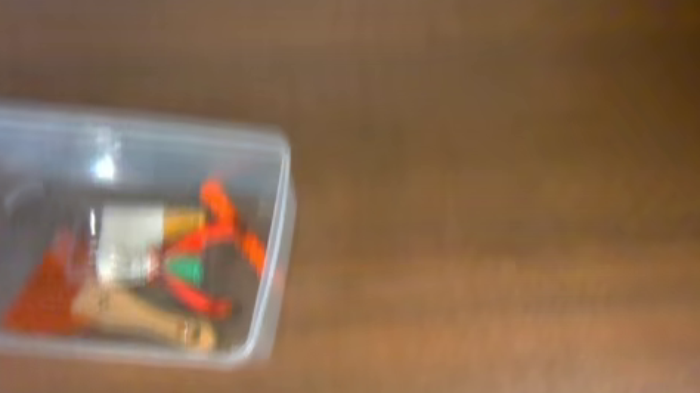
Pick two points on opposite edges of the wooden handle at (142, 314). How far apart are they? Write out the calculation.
Actual span ≈ 12.8 cm
Opposite edges: (74, 298), (213, 331)
Span in pixels = sqrt((213 - 74)^2 + (331 - 298)^2) = 143 px
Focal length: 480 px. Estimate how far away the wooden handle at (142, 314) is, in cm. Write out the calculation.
Depth = focal length * actual span / span in pixels = 480 * 12.8 / 143 = 43.0 cm
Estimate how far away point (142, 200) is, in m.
0.473
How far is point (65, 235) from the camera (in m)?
0.452
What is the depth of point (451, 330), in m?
0.446
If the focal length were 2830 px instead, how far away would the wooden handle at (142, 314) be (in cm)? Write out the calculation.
Depth = focal length * actual span / span in pixels = 2830 * 12.8 / 143 = 253.3 cm
